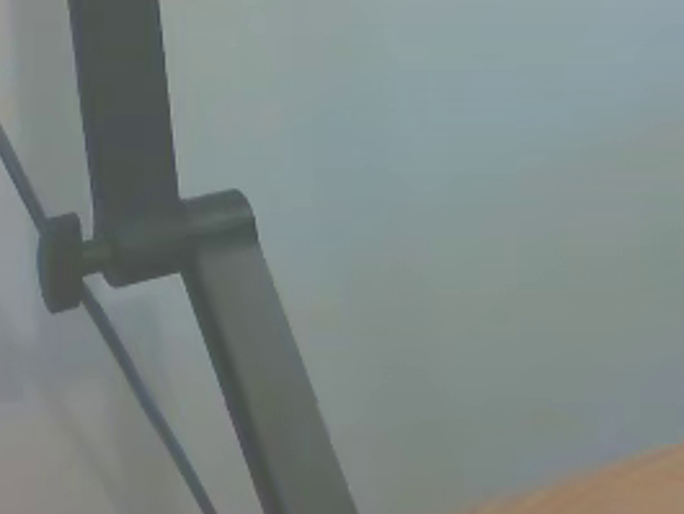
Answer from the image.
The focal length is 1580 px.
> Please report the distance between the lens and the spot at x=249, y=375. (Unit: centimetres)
53 centimetres
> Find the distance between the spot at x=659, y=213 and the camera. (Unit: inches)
36 inches
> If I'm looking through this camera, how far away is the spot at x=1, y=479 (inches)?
30 inches
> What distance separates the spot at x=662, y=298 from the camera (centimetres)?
94 centimetres
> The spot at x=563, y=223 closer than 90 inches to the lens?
Yes
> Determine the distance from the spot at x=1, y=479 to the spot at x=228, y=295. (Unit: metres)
0.28 metres
